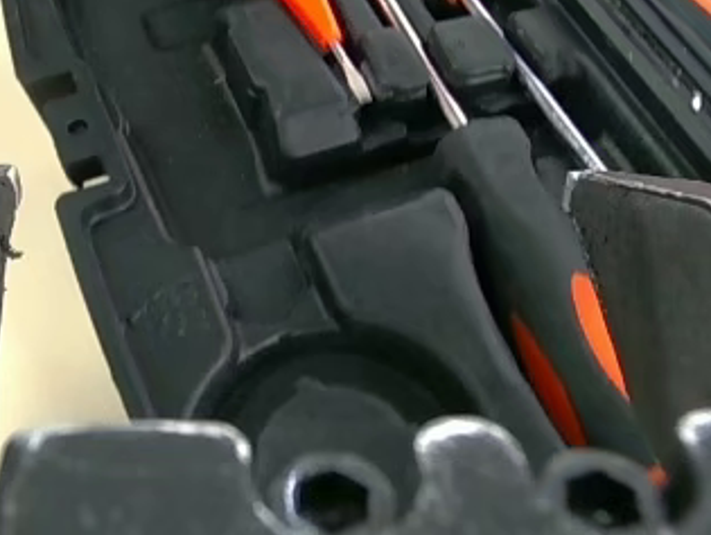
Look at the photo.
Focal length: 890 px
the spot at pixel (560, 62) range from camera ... 228 mm
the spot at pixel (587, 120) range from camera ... 228 mm
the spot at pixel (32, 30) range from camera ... 212 mm
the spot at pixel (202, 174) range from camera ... 220 mm
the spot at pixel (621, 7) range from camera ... 232 mm
